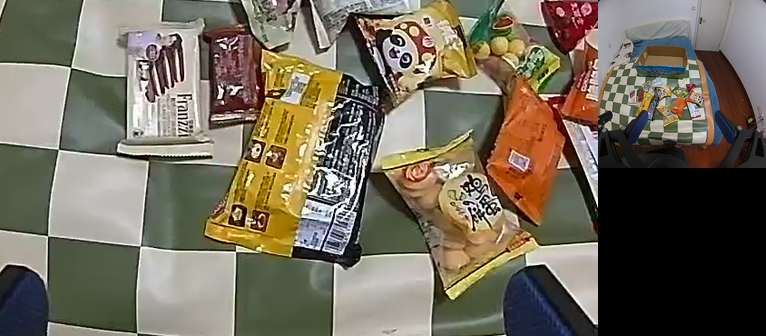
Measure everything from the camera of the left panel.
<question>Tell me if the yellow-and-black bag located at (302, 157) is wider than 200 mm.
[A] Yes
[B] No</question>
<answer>[B] No</answer>
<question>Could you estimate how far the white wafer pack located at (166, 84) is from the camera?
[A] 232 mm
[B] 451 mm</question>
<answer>[B] 451 mm</answer>
